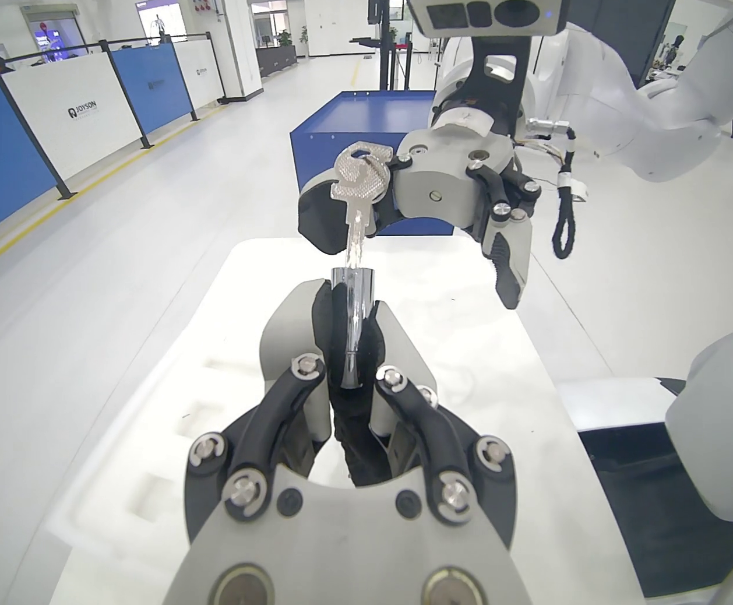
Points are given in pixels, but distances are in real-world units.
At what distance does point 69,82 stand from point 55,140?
0.626m

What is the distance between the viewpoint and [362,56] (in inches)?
238.60

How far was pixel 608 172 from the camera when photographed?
105.37 inches

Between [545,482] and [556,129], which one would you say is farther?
[545,482]

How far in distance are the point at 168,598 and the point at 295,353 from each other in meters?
0.062

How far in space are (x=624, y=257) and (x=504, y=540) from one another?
7.497 ft

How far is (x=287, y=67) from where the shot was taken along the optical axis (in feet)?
20.226

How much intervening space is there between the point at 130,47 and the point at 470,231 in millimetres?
5276

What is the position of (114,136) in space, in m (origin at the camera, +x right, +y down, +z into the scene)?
(-2.937, -1.955, 2.929)

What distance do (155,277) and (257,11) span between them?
683.3 cm

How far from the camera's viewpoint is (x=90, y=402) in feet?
3.208

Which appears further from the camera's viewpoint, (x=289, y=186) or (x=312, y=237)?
(x=289, y=186)

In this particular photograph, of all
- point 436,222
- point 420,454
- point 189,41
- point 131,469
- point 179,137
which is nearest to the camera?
point 420,454

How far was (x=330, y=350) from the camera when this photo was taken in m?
0.111

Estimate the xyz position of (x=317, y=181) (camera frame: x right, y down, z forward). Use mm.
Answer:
(-31, -78, 179)

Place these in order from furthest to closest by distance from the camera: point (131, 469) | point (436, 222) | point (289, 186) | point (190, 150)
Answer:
point (190, 150) > point (289, 186) > point (436, 222) > point (131, 469)

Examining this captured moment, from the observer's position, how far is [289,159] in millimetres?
2848

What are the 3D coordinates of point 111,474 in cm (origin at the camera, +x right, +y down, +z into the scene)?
(-28.7, 19.4, 27.6)

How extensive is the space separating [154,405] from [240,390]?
11.2 cm

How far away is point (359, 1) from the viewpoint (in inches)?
207.75

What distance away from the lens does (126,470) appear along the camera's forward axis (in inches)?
11.10

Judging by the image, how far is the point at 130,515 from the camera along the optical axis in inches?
9.95
